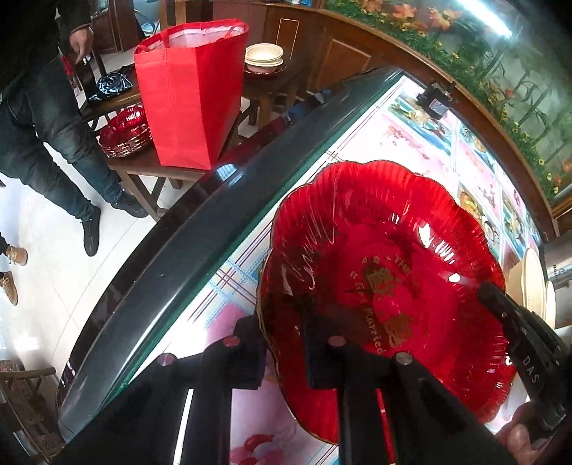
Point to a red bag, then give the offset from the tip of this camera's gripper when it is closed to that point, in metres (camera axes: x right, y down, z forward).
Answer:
[189, 96], offset (-0.160, -0.281, 0.158)

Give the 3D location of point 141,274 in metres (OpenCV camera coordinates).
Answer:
(-0.104, 0.024, 0.135)

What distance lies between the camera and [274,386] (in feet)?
0.416

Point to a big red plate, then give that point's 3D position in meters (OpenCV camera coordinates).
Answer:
(382, 272), at (0.077, 0.024, 0.160)

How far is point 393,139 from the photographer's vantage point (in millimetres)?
232

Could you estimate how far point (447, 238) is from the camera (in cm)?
15.9

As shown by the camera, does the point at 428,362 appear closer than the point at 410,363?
No

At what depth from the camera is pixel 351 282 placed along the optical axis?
0.506ft

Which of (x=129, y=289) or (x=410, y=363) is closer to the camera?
(x=410, y=363)

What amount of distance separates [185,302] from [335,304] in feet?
0.340

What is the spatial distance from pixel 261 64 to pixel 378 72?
0.495 meters

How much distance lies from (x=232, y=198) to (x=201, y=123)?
28.1cm

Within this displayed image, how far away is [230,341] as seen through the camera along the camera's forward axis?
7.9 centimetres

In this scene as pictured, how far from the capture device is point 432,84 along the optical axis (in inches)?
9.94

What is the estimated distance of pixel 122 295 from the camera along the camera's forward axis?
0.422ft

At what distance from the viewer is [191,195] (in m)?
0.170

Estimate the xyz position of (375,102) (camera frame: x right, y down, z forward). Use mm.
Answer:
(136, -207, 259)

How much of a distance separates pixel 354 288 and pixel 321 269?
0.028 meters

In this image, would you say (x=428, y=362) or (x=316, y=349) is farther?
(x=428, y=362)
